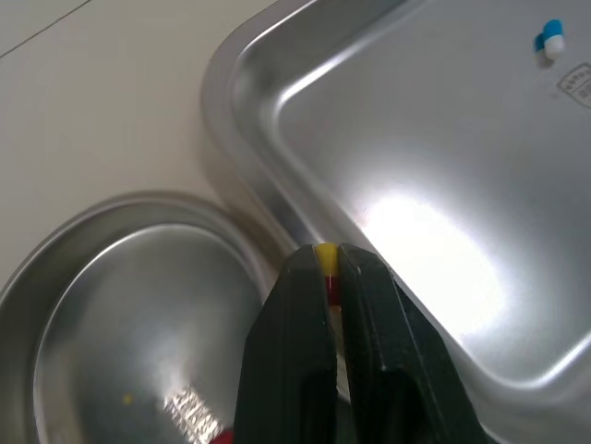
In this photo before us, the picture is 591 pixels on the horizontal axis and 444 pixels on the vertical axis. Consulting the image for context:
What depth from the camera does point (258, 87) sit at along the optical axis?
174 mm

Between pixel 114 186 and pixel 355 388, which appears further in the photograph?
pixel 114 186

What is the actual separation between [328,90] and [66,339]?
16.2 cm

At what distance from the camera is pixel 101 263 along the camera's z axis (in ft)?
0.501

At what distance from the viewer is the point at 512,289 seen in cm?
14.2

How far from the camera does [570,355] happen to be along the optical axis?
128 millimetres

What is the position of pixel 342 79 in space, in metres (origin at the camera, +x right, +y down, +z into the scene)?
(0.020, -0.072, 0.181)

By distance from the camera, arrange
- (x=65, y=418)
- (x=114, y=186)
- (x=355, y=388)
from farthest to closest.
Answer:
(x=114, y=186) → (x=65, y=418) → (x=355, y=388)

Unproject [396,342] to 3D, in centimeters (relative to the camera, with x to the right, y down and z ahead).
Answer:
(1.6, 2.1, 6.2)

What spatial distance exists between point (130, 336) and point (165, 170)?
75mm

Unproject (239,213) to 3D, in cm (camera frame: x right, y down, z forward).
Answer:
(-2.6, -0.3, 14.9)

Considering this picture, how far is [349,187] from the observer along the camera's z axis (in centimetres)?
16.2

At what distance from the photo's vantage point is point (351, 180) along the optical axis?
16.3 centimetres

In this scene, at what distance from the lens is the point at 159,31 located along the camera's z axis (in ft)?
0.650

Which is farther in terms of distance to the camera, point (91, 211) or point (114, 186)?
point (114, 186)

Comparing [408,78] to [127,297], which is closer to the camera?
[127,297]

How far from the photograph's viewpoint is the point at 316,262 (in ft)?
0.272

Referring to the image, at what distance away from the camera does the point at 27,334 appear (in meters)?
0.138

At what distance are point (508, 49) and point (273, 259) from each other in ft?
0.515

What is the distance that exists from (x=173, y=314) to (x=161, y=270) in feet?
0.063

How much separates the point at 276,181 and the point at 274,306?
87 mm

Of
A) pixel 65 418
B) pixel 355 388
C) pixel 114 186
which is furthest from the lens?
pixel 114 186

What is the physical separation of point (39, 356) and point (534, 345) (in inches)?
7.54
